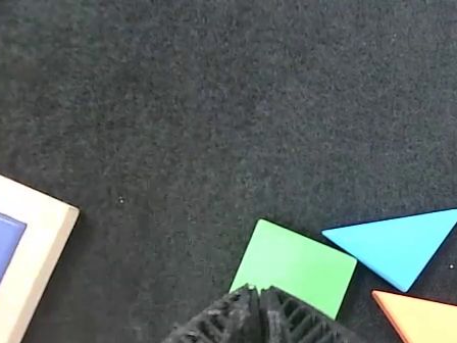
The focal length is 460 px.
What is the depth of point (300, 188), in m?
0.170
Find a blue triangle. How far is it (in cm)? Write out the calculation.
Location: (396, 247)
Opposite edges: (392, 219), (404, 291)
Span in the image = √((404 - 392)² + (291 - 219)²) = 73 px
Actual span ≈ 2.4 cm
Depth = focal length · actual span / span in the image = 460 · 2.4 / 73 = 15.1 cm
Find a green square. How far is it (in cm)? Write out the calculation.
Location: (283, 259)
Opposite edges: (245, 254), (344, 293)
Span in the image = √((344 - 245)² + (293 - 254)²) = 106 px
Actual span ≈ 3.5 cm
Depth = focal length · actual span / span in the image = 460 · 3.5 / 106 = 15.2 cm
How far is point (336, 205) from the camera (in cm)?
17.0
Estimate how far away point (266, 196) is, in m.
0.168
